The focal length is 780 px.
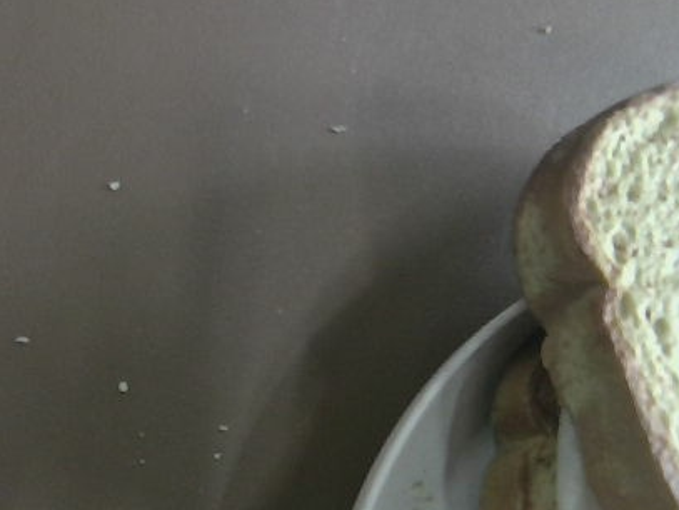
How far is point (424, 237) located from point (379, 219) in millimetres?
13

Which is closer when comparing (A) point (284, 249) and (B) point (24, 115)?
(B) point (24, 115)

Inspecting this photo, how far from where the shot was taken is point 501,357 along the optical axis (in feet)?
0.597

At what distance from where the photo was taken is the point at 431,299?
0.663 feet

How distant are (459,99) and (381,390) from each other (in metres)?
0.079

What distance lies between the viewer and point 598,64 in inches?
9.00

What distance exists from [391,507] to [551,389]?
0.043 meters

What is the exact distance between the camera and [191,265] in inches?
6.96

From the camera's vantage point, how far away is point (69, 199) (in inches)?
6.56

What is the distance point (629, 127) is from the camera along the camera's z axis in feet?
0.538

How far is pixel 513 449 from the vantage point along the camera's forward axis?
17.3cm

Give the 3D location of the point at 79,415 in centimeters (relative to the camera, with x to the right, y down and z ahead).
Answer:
(-5.7, 3.5, 16.4)

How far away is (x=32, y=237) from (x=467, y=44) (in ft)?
0.399

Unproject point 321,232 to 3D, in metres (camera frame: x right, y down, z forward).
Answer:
(-0.005, -0.005, 0.191)

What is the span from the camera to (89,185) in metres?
0.169

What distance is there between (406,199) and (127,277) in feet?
0.241

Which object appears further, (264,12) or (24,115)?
(264,12)

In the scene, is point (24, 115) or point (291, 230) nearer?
point (24, 115)

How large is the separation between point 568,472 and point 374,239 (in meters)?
0.073

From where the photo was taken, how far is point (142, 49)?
0.577 ft

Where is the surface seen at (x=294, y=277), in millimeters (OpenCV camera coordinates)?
(-11, 5, 187)
